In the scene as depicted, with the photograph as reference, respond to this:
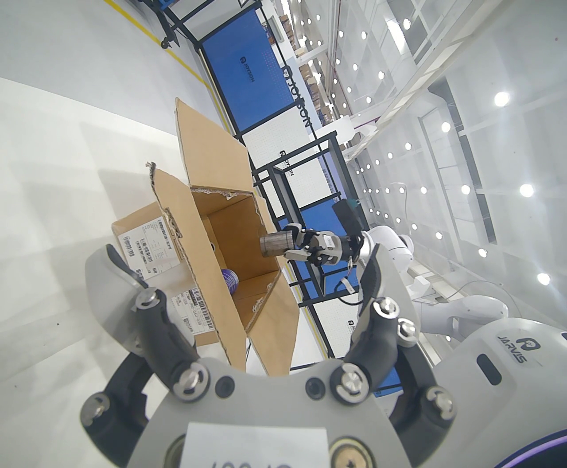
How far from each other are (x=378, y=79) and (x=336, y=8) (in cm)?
163.3

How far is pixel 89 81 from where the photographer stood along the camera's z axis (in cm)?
115.4

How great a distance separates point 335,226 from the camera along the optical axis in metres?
3.211

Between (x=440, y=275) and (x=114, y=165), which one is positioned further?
(x=440, y=275)

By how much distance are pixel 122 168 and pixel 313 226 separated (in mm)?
3043

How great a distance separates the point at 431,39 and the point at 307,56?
7.702 feet

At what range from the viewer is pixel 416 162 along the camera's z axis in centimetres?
492.2

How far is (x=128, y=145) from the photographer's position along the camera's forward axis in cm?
42.6

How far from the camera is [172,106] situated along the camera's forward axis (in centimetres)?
194.5

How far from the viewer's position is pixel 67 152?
0.304 metres

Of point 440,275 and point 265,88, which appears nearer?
point 265,88

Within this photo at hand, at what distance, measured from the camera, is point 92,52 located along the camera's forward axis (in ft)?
3.993

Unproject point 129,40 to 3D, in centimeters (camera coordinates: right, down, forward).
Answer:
(-117.5, -163.0, 160.5)

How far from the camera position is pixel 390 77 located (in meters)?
4.260

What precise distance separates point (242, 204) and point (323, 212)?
9.086ft

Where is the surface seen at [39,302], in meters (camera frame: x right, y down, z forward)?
(-0.261, 0.072, 0.219)

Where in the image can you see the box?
[212,247]
